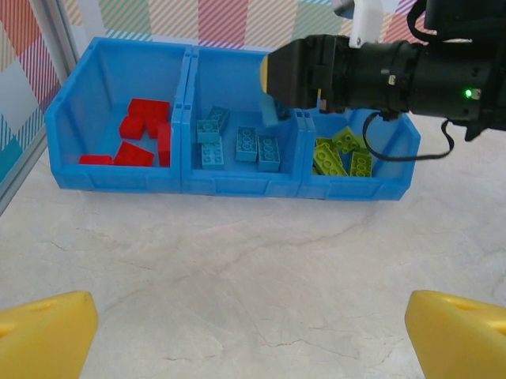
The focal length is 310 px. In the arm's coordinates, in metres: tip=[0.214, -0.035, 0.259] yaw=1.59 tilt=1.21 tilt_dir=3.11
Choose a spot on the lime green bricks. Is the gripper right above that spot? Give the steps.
Lime green bricks: at (330, 162)
Going straight down, the gripper lands: below the picture
Offset right in the picture ≈ 0.151 m
Offset up in the picture ≈ 0.309 m
Picture right, in the arm's axes = (cos(yaw), sin(yaw)) = (cos(1.59), sin(1.59)) = (-0.019, 1.000)
Picture up, in the arm's axes = (-sin(yaw), cos(yaw)) = (-1.000, -0.019)
Move = offset right × picture right + offset up × picture up = 0.151 × (-0.019, 1.000) + 0.309 × (-1.000, -0.019) = (-0.312, 0.145) m
Goal = tip + move = (0.214, -0.035) + (-0.312, 0.145) = (-0.098, 0.110) m
Distance to move = √((-0.312)² + 0.145²) = 0.344 m
Lined up (within 0.02 m)? 0.344 ≥ 0.02, so no
